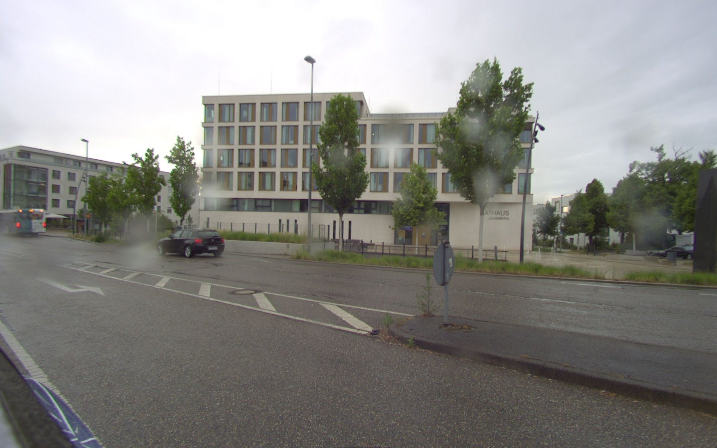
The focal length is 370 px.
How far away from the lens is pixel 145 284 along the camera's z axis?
10.1 meters

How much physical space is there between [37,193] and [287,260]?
86387 millimetres

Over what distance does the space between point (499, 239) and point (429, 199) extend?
2592 cm

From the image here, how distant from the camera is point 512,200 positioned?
48.7 metres

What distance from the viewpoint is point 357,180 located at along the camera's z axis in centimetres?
1816

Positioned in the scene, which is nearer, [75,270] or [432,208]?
[75,270]

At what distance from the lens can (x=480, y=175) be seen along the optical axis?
15090mm

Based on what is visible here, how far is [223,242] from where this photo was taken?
1791cm

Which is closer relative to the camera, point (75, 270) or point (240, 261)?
point (75, 270)

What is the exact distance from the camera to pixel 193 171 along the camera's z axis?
26.0 metres

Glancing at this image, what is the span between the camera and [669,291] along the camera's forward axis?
8955 mm

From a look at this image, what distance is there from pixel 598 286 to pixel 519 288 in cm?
238

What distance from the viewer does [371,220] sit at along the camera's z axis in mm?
53161

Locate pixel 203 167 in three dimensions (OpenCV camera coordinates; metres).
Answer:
(-22.27, -8.05, 55.56)

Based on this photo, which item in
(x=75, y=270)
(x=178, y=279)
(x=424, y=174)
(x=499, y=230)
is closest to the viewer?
(x=178, y=279)

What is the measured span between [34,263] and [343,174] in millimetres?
13904

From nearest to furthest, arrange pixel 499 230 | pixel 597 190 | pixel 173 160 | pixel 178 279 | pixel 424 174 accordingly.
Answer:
pixel 178 279
pixel 173 160
pixel 424 174
pixel 499 230
pixel 597 190

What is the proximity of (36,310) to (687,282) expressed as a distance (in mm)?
15742

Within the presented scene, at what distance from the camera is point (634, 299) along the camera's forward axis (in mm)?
7863

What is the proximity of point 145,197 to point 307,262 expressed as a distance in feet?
62.2

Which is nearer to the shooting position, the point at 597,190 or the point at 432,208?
the point at 432,208

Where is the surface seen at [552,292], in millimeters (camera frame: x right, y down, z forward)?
(4683, 1601, 8738)

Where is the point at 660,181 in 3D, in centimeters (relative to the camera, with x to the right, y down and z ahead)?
(4227, -557, 5125)
